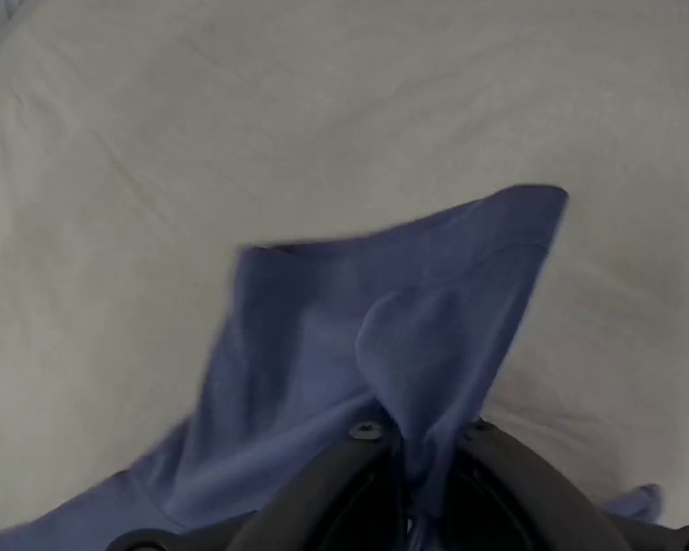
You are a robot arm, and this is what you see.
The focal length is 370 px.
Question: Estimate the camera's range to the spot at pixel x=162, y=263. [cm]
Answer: About 22.0 cm

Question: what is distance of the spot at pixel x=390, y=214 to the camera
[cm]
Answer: About 20.2 cm

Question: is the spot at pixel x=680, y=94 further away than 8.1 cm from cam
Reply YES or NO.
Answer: YES

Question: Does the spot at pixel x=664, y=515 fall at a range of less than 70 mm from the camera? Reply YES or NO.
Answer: NO

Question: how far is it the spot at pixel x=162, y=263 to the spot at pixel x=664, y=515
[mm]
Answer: About 321 mm

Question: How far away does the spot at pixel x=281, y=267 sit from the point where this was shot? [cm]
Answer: About 19.8 cm

